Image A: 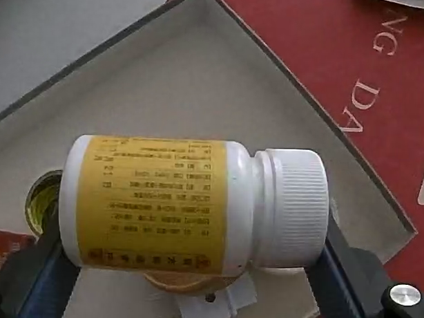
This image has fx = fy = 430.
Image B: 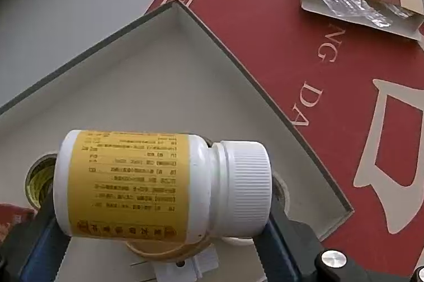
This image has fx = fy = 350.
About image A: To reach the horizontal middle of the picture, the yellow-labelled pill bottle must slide right.
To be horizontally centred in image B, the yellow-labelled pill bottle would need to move right.
